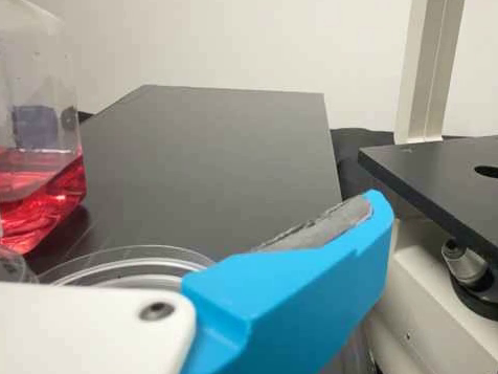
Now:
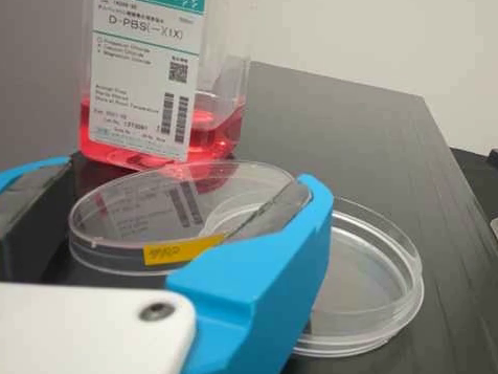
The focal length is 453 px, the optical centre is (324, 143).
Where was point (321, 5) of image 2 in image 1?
[221, 7]
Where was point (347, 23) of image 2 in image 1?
[251, 22]
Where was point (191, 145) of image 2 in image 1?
[5, 217]
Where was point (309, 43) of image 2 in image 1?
[216, 47]
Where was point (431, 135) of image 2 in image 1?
[317, 136]
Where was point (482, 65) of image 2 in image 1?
[390, 44]
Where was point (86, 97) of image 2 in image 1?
out of view
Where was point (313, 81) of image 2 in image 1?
[205, 94]
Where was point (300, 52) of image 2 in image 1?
[210, 58]
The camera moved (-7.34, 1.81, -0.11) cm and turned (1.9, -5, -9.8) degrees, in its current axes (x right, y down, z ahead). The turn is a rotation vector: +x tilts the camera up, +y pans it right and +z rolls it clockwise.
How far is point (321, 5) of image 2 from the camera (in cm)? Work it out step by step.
Same point in image 1: (221, 7)
Lens distortion: small
Corrected for the turn = (221, 7) rotated by (-1.9, 5, 9.8) degrees = (285, 13)
Parallax in x = 285 - 321 = -36 px
Pixels from centre = 285 - 324 = -39 px
Depth = (focal length * move right - pixels from centre * move ahead) / parallax = (453 * (-7.34) - (-39) * (-0.11)) / (-36) = (-3325.02 - 4.29) / (-36) = -3329.31 / (-36) = 92.5 cm
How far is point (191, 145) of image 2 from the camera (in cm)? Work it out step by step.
Same point in image 1: (5, 217)
Lens distortion: too large to triangulate
Depth ~ 24.6 cm
